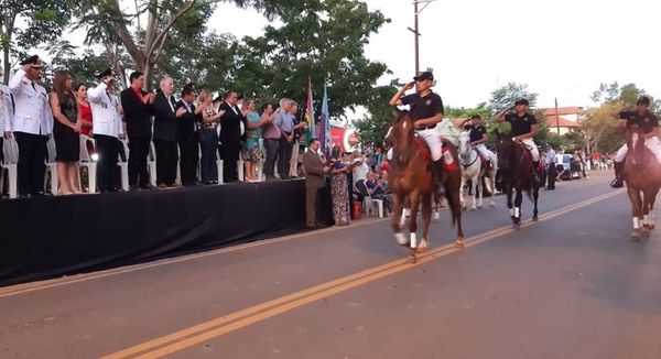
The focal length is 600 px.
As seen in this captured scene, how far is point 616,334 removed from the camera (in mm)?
5203

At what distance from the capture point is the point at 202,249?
1092 centimetres

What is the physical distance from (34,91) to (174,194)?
9.07 ft

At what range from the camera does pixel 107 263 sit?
362 inches

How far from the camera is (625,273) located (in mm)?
7641

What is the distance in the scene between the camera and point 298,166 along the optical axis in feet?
51.3

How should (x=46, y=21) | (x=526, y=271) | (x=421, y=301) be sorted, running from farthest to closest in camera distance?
(x=46, y=21) > (x=526, y=271) > (x=421, y=301)

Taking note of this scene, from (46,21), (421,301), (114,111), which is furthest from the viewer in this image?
(46,21)

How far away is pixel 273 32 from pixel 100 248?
19897 mm

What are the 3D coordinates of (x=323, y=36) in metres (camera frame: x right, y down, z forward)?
(-0.33, -6.53, 27.55)

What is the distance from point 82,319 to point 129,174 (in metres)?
4.91

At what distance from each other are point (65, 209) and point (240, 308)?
382 centimetres

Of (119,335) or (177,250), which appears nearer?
(119,335)

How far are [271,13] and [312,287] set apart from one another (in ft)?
54.8

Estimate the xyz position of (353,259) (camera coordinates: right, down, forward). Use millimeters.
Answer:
(339, 1198, 9031)

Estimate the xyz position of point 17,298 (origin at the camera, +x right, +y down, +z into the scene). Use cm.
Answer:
(-377, 144, 725)

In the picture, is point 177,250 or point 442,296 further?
point 177,250

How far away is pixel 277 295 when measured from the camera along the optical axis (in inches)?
268

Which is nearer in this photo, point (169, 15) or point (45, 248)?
point (45, 248)

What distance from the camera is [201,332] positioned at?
17.9 feet

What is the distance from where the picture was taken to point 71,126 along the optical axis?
9.26m

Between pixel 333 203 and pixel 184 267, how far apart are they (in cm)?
574

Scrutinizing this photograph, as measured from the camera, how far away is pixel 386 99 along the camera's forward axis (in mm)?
28578
